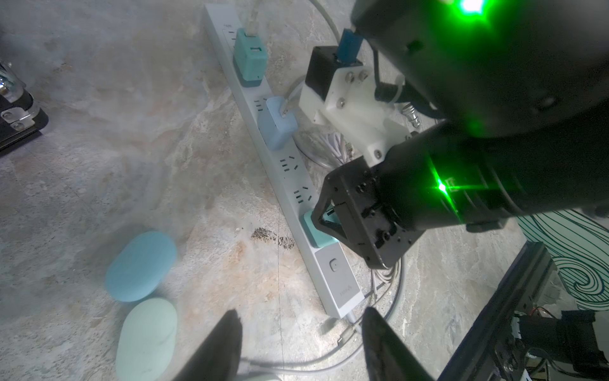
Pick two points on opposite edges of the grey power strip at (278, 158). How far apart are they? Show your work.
Real span ≈ 5.0 cm
Edges: (263, 165), (297, 150)
Span in the image = √((297 - 263)² + (165 - 150)²) = 37 px
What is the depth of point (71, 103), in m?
0.228
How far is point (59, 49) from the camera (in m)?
0.239
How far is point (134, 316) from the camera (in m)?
0.180
